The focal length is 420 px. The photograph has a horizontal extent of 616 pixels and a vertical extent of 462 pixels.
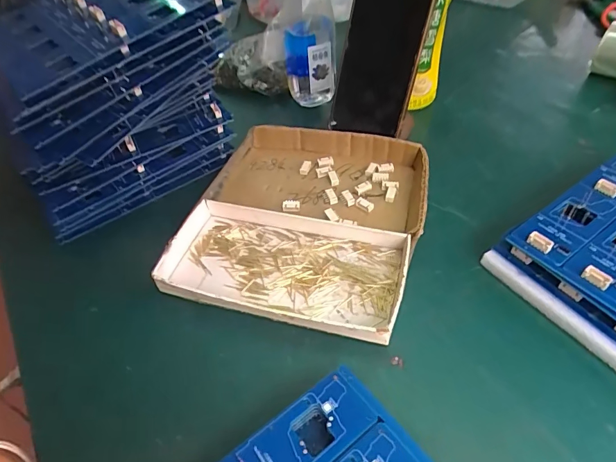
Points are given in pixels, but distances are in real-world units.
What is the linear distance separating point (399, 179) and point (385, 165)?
0.022 m

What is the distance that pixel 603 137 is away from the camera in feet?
1.414

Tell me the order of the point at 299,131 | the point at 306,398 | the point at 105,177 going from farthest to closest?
the point at 299,131
the point at 105,177
the point at 306,398

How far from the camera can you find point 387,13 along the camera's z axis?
38.3 cm

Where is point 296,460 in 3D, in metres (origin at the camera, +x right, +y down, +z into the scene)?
(-0.006, 0.129, 0.234)

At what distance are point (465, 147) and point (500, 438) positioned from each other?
289 millimetres

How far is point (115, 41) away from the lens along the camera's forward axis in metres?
0.342

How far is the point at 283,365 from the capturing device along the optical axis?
0.972 ft

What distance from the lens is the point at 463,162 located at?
421mm

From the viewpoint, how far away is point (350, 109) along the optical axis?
0.519m

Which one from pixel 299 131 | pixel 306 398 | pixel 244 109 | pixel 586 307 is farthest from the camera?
pixel 244 109

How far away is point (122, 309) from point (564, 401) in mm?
326

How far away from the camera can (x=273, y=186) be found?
42.0cm

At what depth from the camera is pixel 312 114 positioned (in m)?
0.582

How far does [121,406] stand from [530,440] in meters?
0.259

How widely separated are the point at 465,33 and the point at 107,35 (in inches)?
23.87

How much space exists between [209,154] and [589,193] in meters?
0.360

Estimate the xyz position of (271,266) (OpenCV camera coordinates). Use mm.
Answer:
(-31, 30, 355)

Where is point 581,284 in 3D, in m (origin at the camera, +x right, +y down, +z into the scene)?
(0.186, 0.036, 0.284)

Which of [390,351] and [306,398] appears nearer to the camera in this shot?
[306,398]

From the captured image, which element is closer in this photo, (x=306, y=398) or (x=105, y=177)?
(x=306, y=398)

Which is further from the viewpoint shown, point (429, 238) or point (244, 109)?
point (244, 109)

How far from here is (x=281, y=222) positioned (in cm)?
38.1
